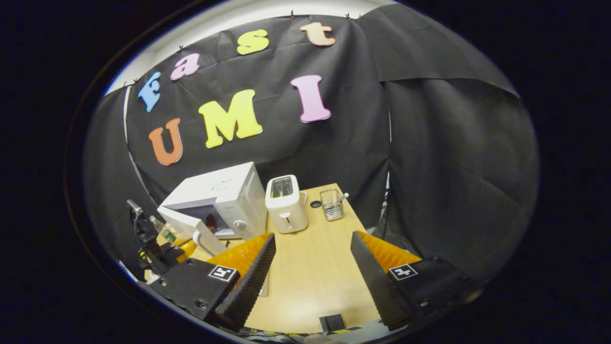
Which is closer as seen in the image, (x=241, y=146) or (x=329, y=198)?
(x=329, y=198)

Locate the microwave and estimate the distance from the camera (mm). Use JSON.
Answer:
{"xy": [229, 188], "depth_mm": 465}

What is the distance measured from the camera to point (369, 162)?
930 mm

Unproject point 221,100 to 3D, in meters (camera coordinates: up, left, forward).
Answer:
(0.499, 0.498, 0.680)

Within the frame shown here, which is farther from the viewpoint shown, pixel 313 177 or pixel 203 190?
pixel 313 177

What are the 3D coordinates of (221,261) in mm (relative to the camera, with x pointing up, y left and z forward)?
(-67, 60, 79)

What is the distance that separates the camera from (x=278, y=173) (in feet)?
2.954

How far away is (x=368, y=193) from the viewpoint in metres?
1.051

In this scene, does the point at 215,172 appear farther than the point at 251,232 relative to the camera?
Yes

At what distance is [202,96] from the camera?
0.629 meters

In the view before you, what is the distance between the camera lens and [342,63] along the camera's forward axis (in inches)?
25.16

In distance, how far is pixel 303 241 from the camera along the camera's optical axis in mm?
517

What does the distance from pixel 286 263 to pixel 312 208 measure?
32.2cm

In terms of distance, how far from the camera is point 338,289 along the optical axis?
31.0 cm

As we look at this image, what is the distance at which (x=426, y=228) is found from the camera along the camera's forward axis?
2.337ft

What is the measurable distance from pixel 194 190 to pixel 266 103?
61.4cm

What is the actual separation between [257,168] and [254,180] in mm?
267

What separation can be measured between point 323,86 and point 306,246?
2.863ft
